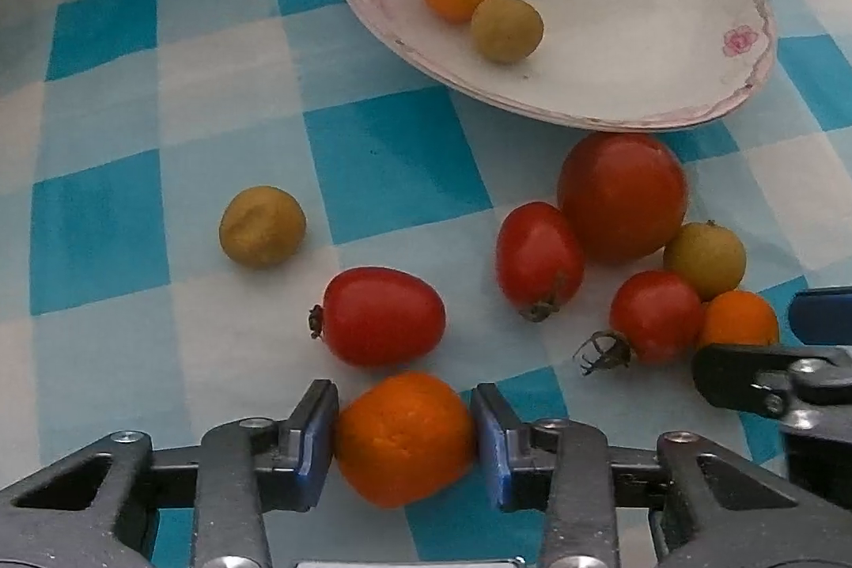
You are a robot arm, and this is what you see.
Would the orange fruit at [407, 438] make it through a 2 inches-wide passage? yes
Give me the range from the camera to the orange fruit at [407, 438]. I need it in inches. 5.0
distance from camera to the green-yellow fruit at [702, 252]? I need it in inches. 6.8
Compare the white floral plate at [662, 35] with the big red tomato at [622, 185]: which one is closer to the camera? big red tomato
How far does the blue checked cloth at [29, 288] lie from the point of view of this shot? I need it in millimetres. 182
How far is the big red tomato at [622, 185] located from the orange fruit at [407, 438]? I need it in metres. 0.100
